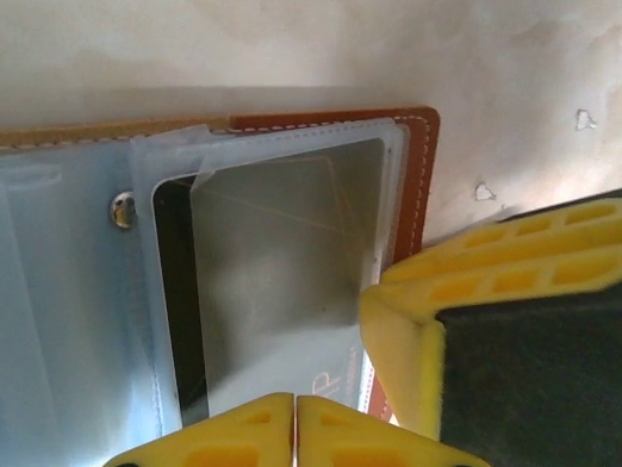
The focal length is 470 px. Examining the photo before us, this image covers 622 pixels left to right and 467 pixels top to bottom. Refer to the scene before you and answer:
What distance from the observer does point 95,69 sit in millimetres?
76

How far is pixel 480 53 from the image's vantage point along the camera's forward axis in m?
0.126

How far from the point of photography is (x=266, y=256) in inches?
3.85

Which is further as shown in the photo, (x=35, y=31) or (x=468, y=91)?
(x=468, y=91)

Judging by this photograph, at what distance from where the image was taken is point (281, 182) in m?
0.094

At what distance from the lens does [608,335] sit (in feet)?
0.217

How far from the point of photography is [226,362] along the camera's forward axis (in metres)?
0.100

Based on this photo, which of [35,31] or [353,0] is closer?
[35,31]

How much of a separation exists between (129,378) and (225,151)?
0.157 ft

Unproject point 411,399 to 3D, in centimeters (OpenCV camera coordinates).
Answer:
(2.0, 3.2, 9.1)

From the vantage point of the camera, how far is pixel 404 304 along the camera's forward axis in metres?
0.096

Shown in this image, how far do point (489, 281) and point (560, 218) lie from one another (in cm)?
3.4

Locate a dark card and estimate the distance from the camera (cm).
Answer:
(176, 313), 8.9 cm

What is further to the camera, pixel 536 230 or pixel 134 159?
pixel 536 230

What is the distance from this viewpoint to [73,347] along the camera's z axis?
0.081 metres

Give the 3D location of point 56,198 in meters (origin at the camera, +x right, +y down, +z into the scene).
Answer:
(-0.041, -0.006, 0.074)

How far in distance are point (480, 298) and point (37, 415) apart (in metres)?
0.083

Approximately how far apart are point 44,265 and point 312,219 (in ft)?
0.174
